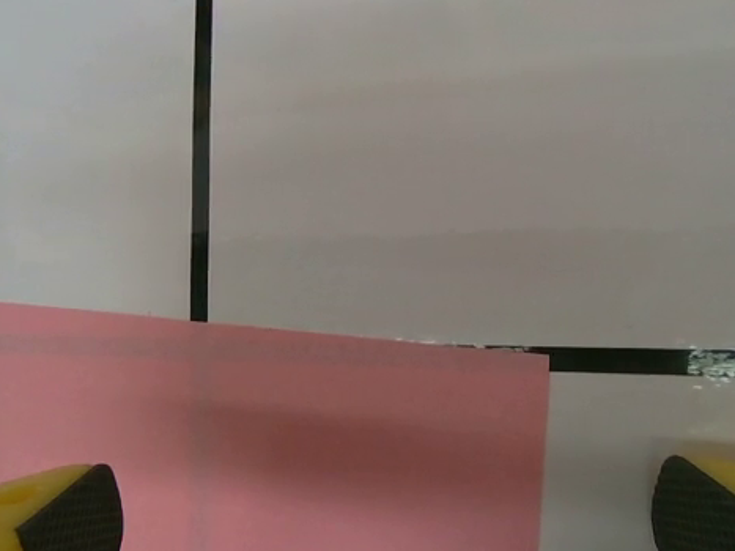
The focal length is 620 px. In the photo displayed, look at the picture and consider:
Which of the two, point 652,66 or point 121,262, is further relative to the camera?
point 121,262

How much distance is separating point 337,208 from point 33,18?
0.281ft

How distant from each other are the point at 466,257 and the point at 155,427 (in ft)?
0.230

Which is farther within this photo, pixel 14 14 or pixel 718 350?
pixel 14 14

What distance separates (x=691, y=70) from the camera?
0.310 ft

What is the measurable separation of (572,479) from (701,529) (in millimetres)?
21

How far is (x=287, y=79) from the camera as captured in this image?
0.116 meters

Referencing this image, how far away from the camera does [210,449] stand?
0.119 meters

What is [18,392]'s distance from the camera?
135mm

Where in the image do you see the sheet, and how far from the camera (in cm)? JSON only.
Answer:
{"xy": [342, 447], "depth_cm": 11.1}

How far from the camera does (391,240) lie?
0.109 m

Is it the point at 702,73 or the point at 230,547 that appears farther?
the point at 230,547

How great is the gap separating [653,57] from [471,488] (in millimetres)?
76

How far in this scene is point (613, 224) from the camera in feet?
0.321

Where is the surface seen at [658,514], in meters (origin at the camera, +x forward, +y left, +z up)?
(0.092, -0.043, -0.035)

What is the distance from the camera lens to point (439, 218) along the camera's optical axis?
107 mm

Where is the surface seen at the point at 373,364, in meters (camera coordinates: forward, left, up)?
(0.110, -0.001, -0.016)

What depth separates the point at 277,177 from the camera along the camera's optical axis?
117 millimetres
